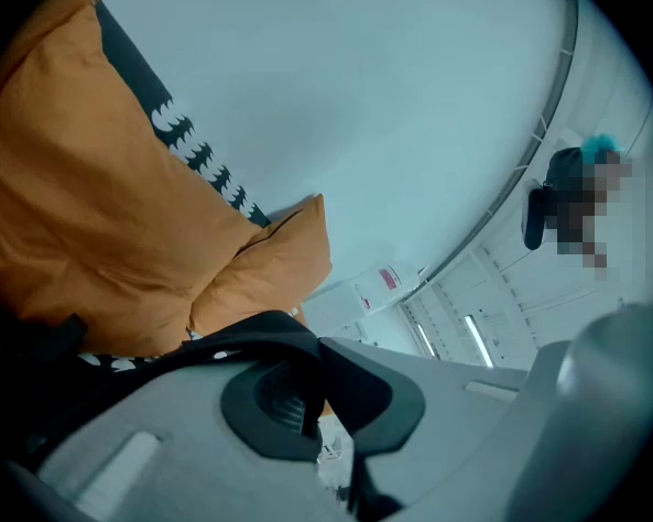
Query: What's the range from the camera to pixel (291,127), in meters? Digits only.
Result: 0.329
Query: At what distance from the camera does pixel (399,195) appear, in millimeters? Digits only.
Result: 731
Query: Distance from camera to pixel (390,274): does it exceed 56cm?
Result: Yes.
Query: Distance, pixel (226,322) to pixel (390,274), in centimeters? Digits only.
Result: 119.0
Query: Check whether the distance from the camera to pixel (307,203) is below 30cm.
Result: No.
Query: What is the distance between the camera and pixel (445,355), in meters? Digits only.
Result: 4.580
